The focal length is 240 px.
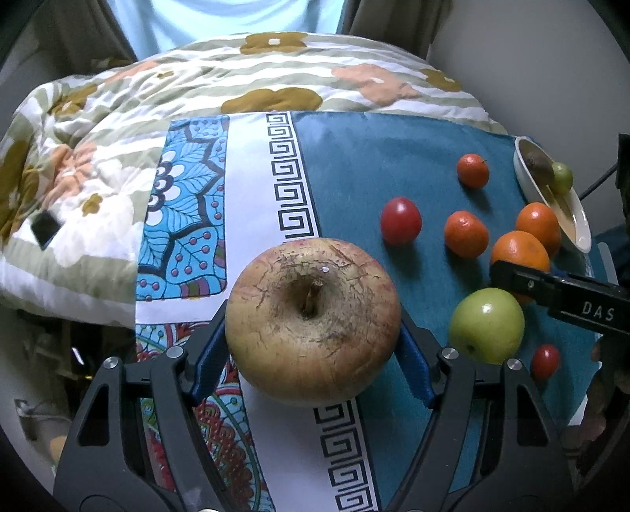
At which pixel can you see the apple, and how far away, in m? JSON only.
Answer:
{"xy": [314, 320], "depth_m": 0.074}

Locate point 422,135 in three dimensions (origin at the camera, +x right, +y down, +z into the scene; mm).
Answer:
(125, -119, 236)

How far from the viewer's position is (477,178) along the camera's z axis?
190mm

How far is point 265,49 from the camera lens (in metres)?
0.694

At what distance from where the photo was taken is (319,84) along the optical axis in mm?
579

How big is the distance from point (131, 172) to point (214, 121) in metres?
0.356

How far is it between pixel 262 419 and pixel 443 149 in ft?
0.976

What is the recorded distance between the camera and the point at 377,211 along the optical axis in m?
0.178

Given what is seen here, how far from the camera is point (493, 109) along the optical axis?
2.493ft

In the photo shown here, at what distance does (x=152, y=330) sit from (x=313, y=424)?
110 millimetres

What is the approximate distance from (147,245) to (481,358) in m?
0.224

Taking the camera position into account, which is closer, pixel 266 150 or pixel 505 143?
pixel 266 150

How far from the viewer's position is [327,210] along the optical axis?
0.173 m

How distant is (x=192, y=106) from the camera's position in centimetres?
51.4

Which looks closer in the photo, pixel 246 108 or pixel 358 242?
pixel 358 242

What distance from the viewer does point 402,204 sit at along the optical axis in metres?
0.152

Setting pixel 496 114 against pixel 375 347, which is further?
pixel 496 114

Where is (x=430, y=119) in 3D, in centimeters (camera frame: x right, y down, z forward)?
(15.2, -15.6, 25.8)
